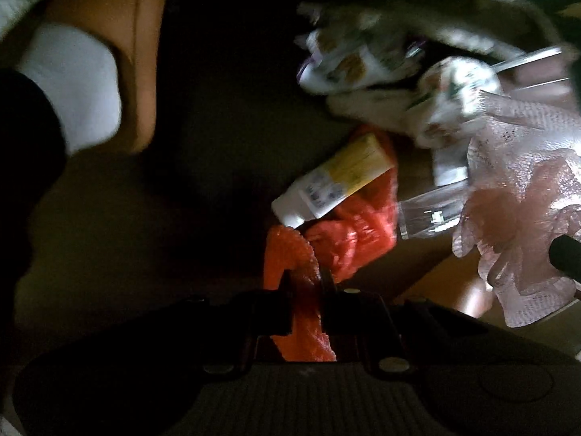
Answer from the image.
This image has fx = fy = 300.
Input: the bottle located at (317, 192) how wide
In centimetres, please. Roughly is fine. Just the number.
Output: 4
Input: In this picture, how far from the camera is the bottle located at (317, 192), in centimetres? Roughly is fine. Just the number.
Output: 32
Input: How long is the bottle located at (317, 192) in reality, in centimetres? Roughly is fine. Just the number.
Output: 14
